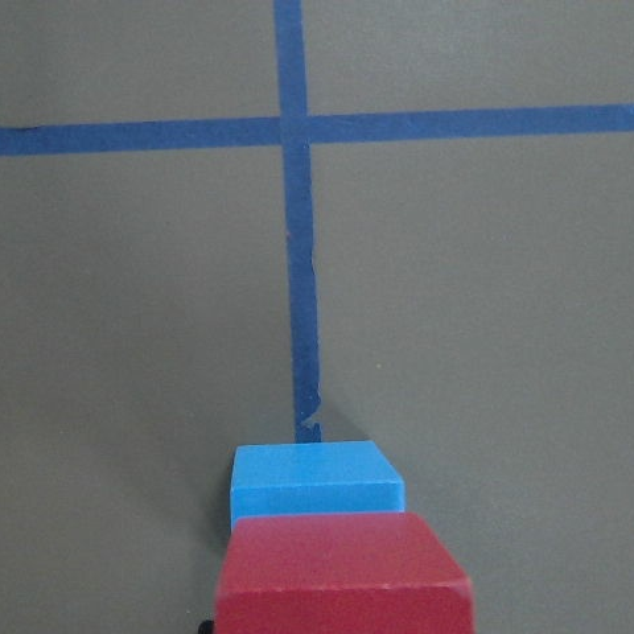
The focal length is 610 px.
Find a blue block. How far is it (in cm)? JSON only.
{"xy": [304, 478], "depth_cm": 17.7}
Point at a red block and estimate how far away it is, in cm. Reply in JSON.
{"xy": [359, 573], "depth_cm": 13.2}
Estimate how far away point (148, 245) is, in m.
0.218
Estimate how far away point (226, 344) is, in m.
0.221
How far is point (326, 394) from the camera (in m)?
0.223
